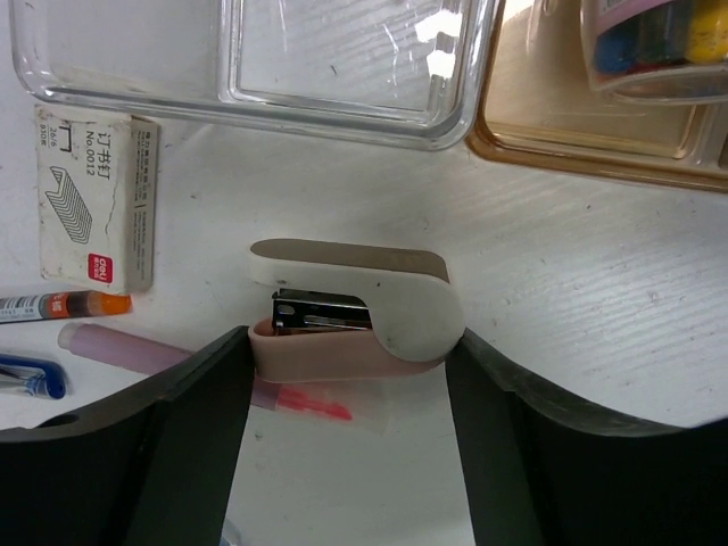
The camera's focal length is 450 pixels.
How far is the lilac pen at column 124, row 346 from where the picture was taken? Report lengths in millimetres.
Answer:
That's 157 mm.
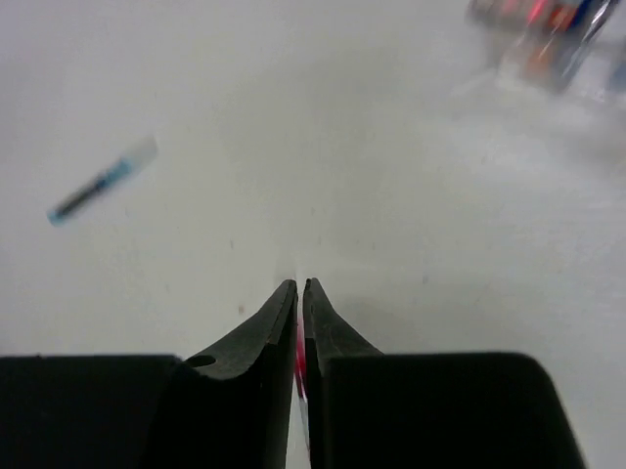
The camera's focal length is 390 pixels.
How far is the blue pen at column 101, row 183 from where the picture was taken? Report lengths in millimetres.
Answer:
That's 325 mm.
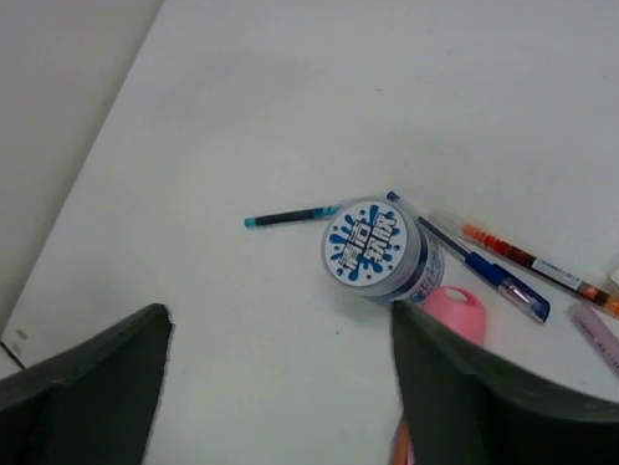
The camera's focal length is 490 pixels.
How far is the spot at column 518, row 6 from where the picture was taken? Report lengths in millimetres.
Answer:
That's 394 mm.
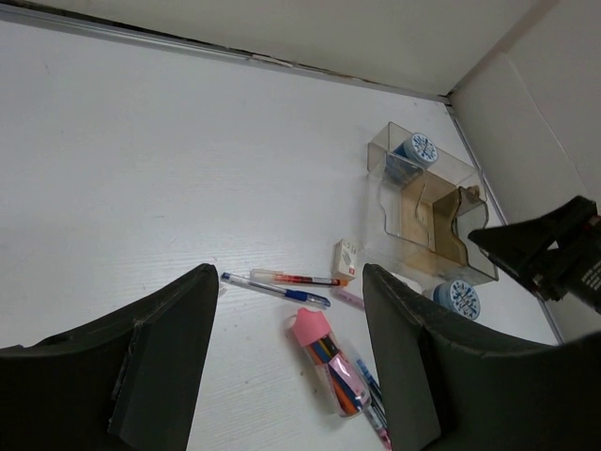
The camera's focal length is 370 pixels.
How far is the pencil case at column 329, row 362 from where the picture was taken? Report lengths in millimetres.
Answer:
That's 423 mm.
